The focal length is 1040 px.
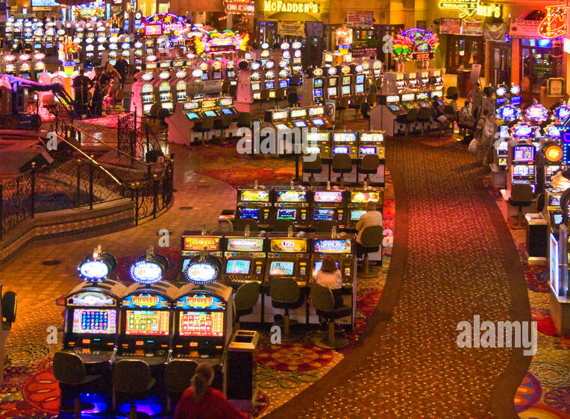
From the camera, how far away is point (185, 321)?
11239 millimetres

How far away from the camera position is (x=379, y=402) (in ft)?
37.0

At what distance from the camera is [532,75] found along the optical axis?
36159 mm

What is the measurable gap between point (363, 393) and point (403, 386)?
19.8 inches

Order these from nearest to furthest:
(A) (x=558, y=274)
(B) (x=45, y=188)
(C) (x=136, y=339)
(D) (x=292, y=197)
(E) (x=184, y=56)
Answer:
(C) (x=136, y=339)
(A) (x=558, y=274)
(D) (x=292, y=197)
(B) (x=45, y=188)
(E) (x=184, y=56)

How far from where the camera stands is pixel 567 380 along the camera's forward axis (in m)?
11.9

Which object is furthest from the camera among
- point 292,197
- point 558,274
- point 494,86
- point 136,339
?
point 494,86

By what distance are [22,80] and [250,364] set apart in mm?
22281

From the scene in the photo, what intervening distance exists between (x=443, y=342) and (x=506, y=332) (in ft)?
2.99

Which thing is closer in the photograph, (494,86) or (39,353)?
(39,353)

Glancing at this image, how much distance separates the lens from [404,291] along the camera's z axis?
15.5 meters

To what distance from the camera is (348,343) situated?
43.5 feet

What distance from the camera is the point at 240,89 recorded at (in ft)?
109

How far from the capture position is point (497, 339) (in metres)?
13.3

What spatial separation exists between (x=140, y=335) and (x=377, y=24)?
3525 centimetres

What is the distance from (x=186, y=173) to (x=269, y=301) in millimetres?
11522

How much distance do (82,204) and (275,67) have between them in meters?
17.3

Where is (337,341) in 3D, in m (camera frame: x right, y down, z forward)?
(0.66, 1.67, 13.27)

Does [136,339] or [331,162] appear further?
[331,162]

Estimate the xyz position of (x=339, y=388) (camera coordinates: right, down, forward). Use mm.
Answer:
(602, 1988, 11698)

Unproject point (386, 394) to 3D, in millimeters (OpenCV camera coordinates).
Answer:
(1105, 2026, 11493)

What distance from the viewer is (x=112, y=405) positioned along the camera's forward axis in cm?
1092

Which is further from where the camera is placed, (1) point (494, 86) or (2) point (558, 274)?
(1) point (494, 86)
